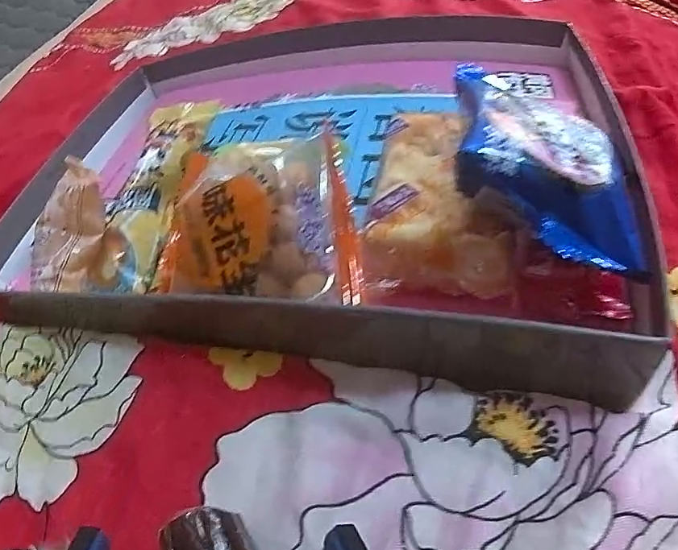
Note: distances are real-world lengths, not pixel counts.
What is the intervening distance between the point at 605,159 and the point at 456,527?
0.383 ft

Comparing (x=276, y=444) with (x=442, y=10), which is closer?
(x=276, y=444)

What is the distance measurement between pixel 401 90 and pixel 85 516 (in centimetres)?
26.3

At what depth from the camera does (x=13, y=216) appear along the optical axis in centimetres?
24.3

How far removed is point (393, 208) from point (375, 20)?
0.619 feet

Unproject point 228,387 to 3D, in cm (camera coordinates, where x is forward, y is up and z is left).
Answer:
(16.2, -3.8, 3.7)

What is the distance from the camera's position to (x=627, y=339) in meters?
0.111

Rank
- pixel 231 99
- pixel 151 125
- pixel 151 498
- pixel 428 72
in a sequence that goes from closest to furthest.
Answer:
pixel 151 498 < pixel 151 125 < pixel 428 72 < pixel 231 99

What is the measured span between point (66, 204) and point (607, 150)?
0.213 meters

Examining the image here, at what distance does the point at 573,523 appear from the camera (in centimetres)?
10.8

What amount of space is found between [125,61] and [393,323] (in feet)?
1.447

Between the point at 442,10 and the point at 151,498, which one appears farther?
the point at 442,10

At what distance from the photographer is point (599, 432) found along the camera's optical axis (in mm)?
124

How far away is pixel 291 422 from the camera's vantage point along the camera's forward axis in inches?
5.89

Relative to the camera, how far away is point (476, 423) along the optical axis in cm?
13.5

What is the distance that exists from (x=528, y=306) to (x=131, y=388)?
0.467ft

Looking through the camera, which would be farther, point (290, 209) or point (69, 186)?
point (69, 186)

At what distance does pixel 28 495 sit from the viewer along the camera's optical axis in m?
0.148

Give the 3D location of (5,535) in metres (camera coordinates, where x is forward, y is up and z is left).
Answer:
(0.137, -0.095, 0.125)

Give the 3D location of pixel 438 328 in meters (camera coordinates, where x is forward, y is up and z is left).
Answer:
(0.131, -0.013, -0.027)

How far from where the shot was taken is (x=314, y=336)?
15.0 cm

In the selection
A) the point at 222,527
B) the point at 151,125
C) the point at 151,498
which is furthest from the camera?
the point at 151,125

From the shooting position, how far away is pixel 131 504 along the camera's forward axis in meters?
0.140
